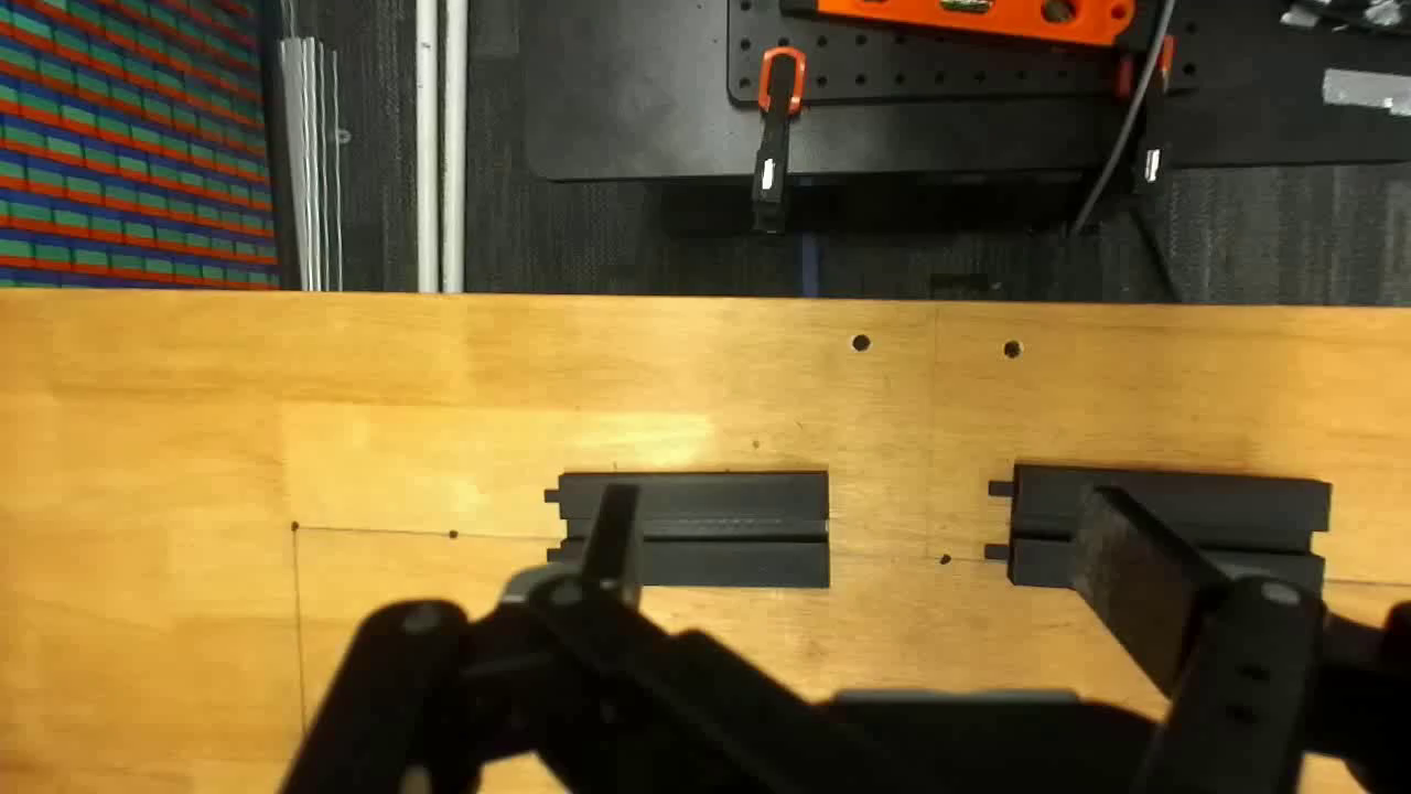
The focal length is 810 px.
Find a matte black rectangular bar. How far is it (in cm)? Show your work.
Location: (766, 494)
Opposite edges: (546, 497), (827, 496)
Apparent span = √((827 - 546)² + (497 - 496)²) = 281 px
Actual span ≈ 16.5 cm
Distance from the camera = focal length × actual span / apparent span = 810 × 16.5 / 281 = 47.6 cm
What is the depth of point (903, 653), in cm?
45.6
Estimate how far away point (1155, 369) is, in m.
0.43
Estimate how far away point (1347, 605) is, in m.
0.42
